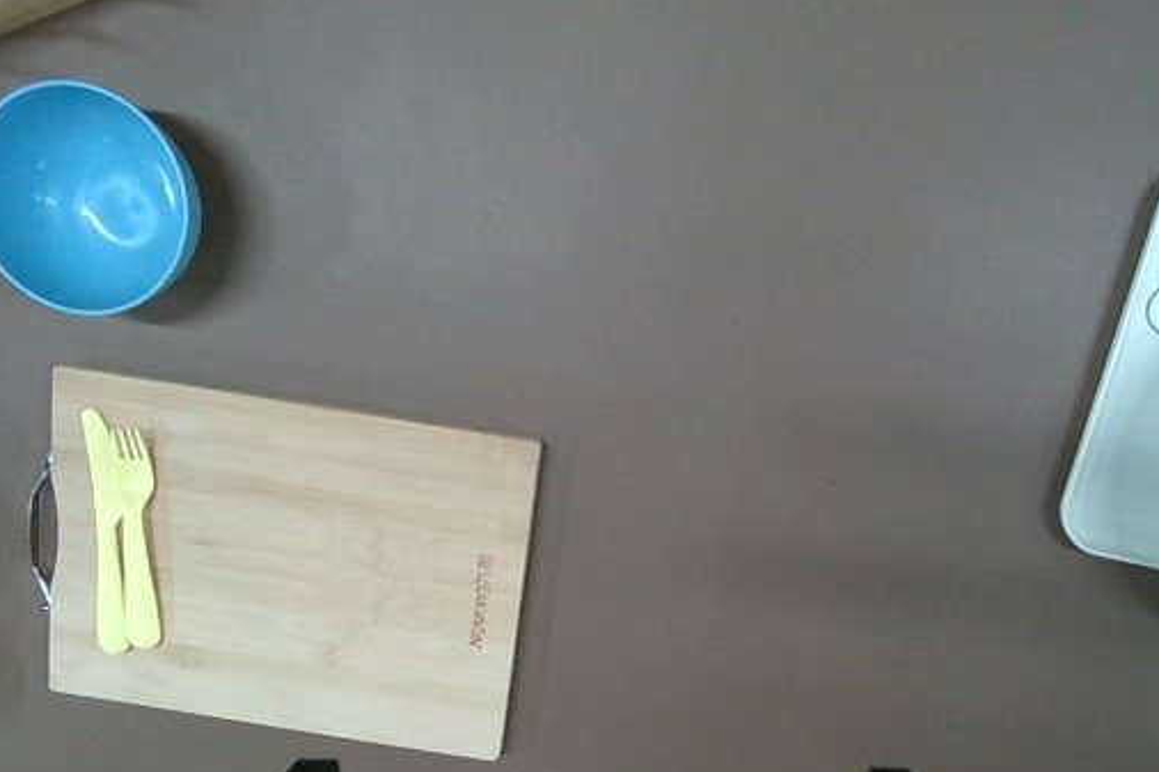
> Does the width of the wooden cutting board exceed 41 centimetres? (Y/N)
N.
